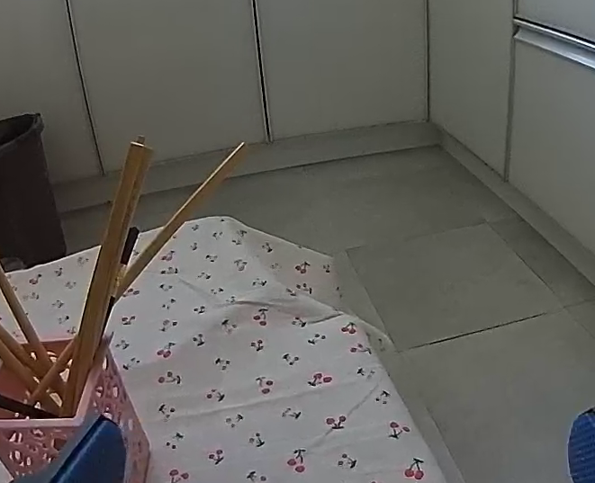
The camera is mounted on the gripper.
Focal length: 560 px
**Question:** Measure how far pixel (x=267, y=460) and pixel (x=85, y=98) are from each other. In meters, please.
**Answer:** 1.057

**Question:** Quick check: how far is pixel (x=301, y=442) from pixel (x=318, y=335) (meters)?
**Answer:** 0.113

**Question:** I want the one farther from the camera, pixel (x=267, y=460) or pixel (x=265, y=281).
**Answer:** pixel (x=265, y=281)

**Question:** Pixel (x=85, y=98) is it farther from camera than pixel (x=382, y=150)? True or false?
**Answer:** false

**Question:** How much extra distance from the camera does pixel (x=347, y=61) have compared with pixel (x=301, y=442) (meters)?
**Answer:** 0.898

